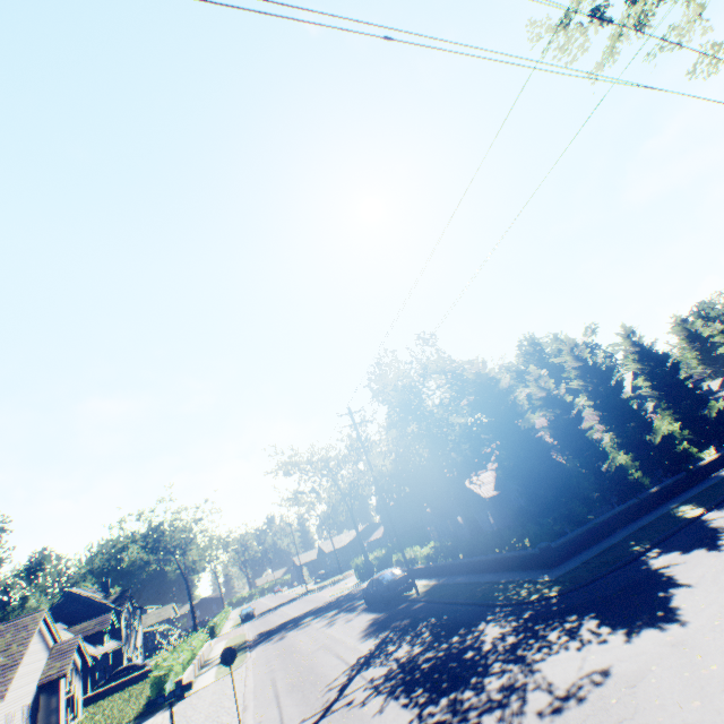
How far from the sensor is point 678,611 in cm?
808

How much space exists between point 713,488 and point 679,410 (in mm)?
9604

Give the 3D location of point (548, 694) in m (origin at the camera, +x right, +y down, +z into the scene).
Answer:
(3.64, 6.50, 7.08)

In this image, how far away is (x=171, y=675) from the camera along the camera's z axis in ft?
67.2

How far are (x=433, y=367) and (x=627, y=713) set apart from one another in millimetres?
20453

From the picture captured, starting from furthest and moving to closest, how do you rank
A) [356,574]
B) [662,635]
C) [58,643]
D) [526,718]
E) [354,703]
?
1. [356,574]
2. [58,643]
3. [354,703]
4. [662,635]
5. [526,718]

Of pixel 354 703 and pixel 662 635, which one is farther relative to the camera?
pixel 354 703

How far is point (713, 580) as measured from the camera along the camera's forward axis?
8797 mm

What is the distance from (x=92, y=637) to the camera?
38.3 metres

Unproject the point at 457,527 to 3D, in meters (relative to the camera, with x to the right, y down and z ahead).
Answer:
(10.32, 17.90, 39.09)

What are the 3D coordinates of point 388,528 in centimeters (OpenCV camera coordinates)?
(402, 2522, 5472)

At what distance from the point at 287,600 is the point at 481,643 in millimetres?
58302

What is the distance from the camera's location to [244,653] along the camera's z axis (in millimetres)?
25047

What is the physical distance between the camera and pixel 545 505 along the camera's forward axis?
57.4 ft

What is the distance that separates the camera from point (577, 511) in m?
16.6

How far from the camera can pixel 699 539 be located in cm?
1191

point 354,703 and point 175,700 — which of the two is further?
point 175,700

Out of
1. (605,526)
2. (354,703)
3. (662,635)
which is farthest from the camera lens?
(605,526)

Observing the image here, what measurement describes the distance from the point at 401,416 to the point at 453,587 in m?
9.22

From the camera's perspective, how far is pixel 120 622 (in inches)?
1725

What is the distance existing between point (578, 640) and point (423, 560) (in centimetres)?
1987

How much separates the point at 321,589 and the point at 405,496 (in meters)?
35.7

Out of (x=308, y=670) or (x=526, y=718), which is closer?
(x=526, y=718)
